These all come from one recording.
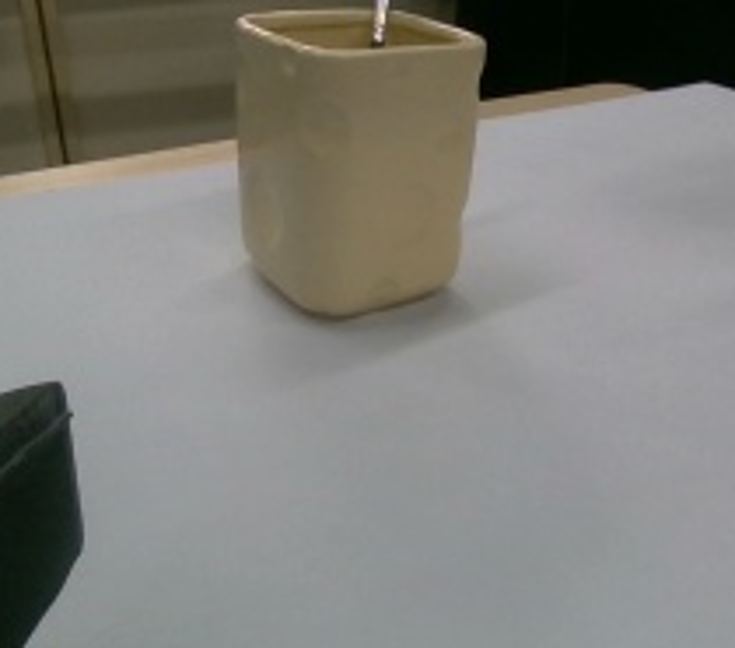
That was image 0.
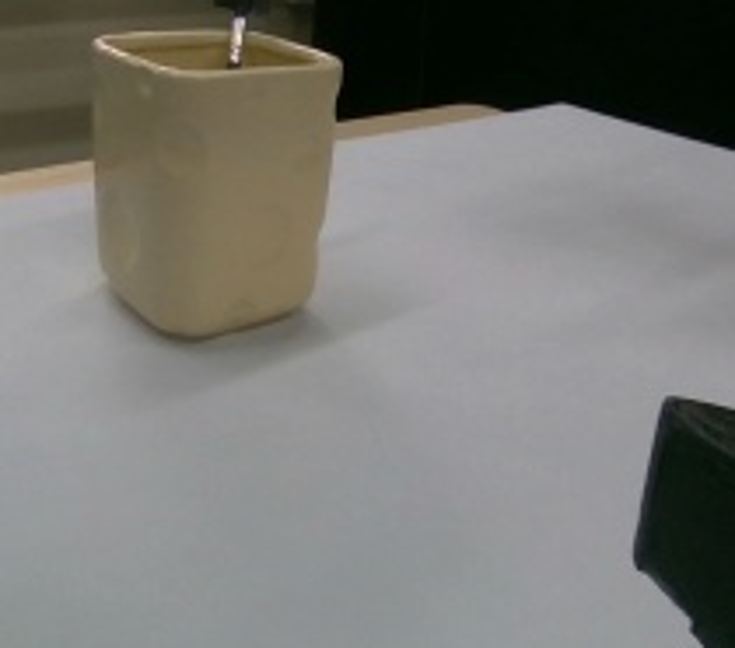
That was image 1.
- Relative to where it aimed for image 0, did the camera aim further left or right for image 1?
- Right
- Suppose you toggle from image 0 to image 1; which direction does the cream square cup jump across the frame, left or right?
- Left
